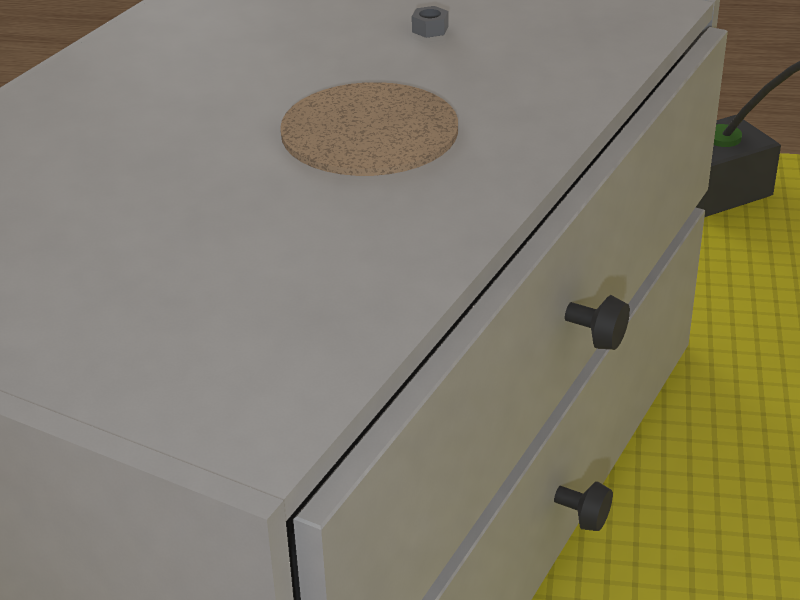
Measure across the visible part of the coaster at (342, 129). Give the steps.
Real size ≈ 9.0 cm
Opposite edges: (280, 129), (457, 129)
Apparent size = 457 - 280 = 177 px
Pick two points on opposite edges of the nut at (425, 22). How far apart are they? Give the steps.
Real size ≈ 2.0 cm
Opposite edges: (412, 22), (447, 22)
Apparent size = 447 - 412 = 35 px
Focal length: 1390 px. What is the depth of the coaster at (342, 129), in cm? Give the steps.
Depth = focal length · real size / apparent size = 1390 · 9.0 / 177 = 70.7 cm
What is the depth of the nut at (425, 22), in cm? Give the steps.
Depth = focal length · real size / apparent size = 1390 · 2.0 / 35 = 79.4 cm
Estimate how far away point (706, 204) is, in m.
1.117
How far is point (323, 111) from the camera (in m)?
0.726
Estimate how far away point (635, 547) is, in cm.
83.6
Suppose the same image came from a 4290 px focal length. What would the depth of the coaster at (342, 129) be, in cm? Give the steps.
Depth = focal length · real size / apparent size = 4290 · 9.0 / 177 = 218.1 cm
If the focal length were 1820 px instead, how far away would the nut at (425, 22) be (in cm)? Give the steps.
Depth = focal length · real size / apparent size = 1820 · 2.0 / 35 = 104.0 cm
